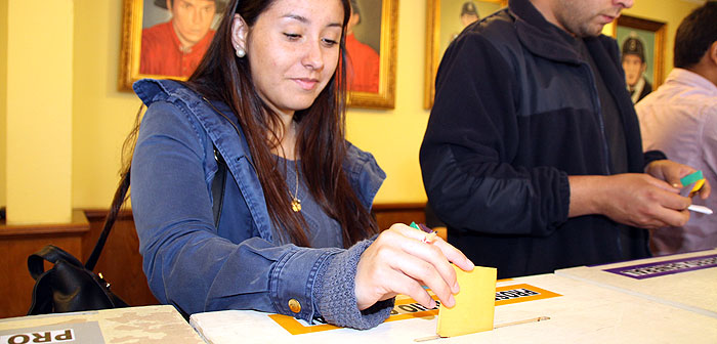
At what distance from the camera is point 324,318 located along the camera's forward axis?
2.66ft

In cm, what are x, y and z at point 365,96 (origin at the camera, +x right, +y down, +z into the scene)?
(4, -47, 348)

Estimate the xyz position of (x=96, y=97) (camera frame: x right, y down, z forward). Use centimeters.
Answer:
(-132, -37, 283)

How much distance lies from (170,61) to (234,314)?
7.86 feet

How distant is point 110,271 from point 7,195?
63cm

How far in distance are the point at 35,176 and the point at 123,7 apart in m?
0.93

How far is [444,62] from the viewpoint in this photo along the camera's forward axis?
64.1 inches

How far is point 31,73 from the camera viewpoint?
246 centimetres

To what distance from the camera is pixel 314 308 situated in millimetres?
797

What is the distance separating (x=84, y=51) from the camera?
2793mm

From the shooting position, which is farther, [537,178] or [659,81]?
[659,81]

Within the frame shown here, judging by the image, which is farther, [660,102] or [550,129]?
[660,102]

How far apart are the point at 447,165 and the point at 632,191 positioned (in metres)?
0.47

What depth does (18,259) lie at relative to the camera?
2414 mm

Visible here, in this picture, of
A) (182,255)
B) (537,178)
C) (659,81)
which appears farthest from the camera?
(659,81)

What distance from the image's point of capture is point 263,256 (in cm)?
87

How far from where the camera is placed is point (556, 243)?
1.57 metres

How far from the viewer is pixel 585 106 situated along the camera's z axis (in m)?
1.60

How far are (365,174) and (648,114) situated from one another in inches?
51.1

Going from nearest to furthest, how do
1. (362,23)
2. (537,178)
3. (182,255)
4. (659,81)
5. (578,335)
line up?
(578,335) < (182,255) < (537,178) < (362,23) < (659,81)

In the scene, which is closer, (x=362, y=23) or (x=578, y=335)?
(x=578, y=335)

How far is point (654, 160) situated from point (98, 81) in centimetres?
253

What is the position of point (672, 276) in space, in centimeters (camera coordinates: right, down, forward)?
(66, 22, 118)
